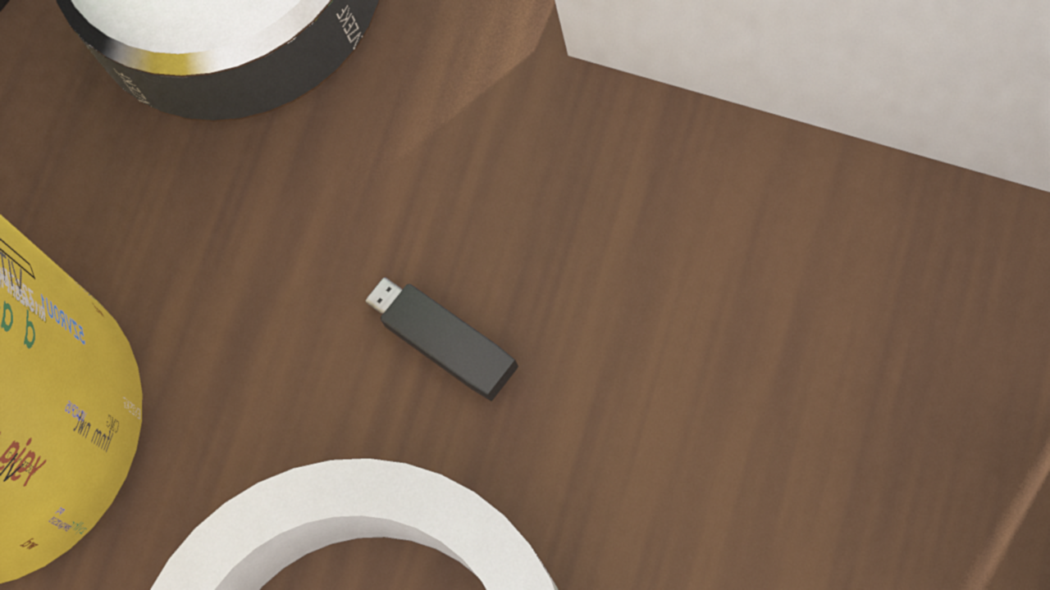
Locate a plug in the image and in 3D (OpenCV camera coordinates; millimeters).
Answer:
(443, 338), at (-20, 11, 414)

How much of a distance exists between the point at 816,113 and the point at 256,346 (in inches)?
6.08

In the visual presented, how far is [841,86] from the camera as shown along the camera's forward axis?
1.319 feet

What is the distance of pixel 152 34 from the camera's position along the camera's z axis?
0.423 meters

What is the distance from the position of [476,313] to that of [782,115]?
9.4 centimetres

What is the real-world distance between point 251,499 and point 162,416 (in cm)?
4.9

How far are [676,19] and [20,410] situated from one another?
0.177 m

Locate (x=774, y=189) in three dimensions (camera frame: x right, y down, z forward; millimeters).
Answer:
(63, -27, 423)

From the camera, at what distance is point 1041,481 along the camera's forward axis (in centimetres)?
38.9

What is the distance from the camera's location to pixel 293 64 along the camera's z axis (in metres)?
0.431

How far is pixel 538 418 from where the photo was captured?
411mm

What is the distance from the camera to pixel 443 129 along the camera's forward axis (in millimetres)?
441

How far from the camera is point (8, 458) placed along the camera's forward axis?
360 millimetres

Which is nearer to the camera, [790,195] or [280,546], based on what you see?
[280,546]

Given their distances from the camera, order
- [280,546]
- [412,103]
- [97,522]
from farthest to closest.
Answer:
[412,103] > [97,522] > [280,546]

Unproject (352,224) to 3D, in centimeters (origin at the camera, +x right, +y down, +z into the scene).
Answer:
(-4.5, -1.8, 43.6)

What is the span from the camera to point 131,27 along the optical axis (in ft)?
1.392

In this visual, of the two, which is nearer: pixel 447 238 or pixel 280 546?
pixel 280 546
